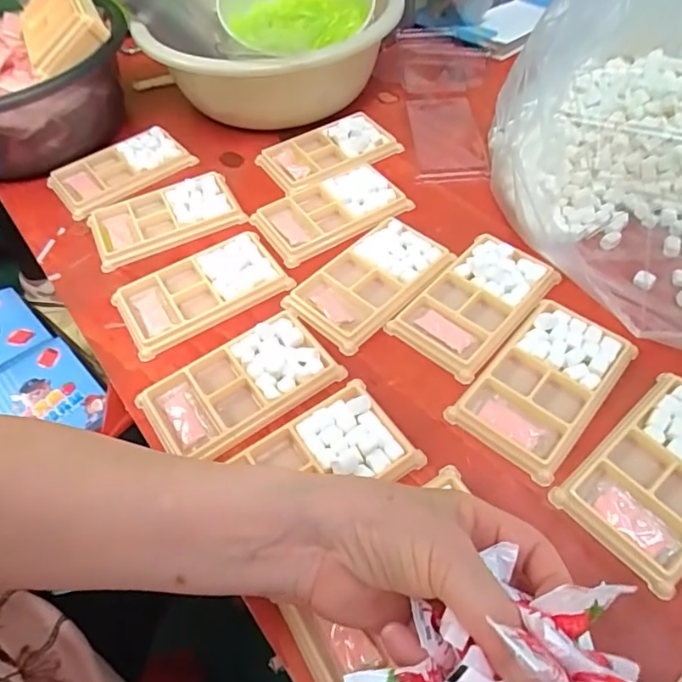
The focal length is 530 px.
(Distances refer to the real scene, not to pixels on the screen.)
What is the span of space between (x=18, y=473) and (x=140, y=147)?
41.7 centimetres

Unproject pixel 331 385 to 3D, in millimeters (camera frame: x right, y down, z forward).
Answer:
(-7, 33, 391)

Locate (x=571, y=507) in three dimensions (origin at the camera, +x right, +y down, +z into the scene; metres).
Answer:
(0.144, 0.104, 0.332)

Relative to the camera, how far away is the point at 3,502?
243 mm

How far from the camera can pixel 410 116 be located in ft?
2.006

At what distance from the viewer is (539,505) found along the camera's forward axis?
341 mm

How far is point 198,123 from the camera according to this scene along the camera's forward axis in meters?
0.599

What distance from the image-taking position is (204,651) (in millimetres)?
838

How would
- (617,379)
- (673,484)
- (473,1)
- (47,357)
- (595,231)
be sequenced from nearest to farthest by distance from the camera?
(673,484) < (617,379) < (595,231) < (473,1) < (47,357)

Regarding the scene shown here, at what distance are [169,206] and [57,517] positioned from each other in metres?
0.338

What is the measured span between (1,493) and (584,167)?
0.511 metres

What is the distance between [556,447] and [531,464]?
0.021 meters

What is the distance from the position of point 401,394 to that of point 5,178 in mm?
473

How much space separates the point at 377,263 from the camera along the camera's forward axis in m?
0.445

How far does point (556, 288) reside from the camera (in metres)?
0.437

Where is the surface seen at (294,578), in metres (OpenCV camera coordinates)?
(-0.021, 0.109, 0.243)

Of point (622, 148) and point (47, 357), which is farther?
point (47, 357)

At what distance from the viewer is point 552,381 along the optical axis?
38.2cm

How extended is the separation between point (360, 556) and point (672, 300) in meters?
0.348

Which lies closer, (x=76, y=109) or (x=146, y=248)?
(x=146, y=248)

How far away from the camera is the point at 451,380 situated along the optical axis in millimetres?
394

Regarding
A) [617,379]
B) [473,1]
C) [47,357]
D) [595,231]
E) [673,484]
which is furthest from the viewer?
[47,357]

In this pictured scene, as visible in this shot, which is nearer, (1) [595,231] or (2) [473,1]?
(1) [595,231]
